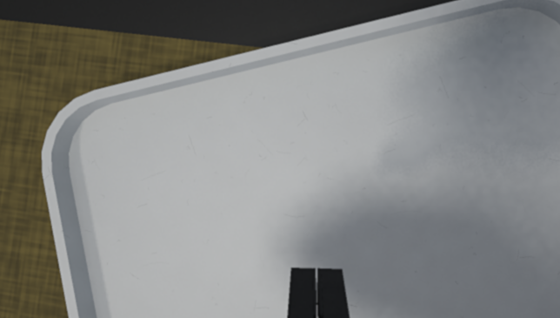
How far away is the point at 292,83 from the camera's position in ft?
0.81

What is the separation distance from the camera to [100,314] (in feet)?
0.86

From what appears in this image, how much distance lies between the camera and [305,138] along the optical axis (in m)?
0.25

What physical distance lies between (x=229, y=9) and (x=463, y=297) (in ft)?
0.68

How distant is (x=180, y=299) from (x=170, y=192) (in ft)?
0.20

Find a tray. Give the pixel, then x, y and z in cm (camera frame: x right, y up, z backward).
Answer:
(371, 179), at (5.1, -1.1, -24.2)

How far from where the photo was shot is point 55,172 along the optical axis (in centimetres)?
25.3

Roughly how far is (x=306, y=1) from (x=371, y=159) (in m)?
0.10

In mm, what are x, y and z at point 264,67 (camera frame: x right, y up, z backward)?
(-9, 53, -250)

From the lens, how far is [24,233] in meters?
0.27

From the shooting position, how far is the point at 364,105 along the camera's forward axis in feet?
0.80

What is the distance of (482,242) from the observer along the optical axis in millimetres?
234

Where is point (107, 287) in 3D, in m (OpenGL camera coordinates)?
(-0.101, -0.075, -0.263)

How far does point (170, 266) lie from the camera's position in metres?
0.26
